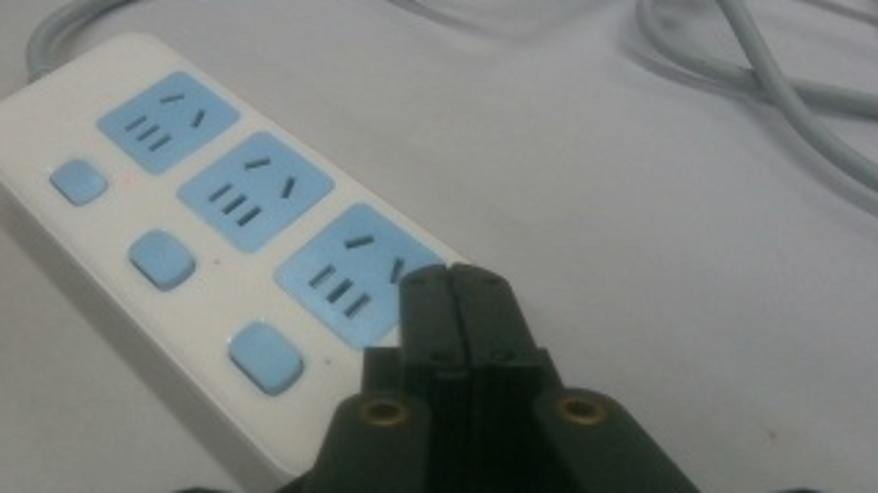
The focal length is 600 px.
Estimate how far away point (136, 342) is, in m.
0.178
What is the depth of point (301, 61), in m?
0.242
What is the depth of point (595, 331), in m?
0.181
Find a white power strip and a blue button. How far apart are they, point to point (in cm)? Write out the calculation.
White power strip: at (240, 246), depth ≈ 16.1 cm
Blue button: at (265, 353), depth ≈ 14.4 cm
Gap in the image plane ≈ 2.9 cm
Depth gap = 16.1 − 14.4 = 1.7 cm
Distance = √(gap in the image plane² + depth gap²) = √(2.9² + 1.7²) = 3.4 cm
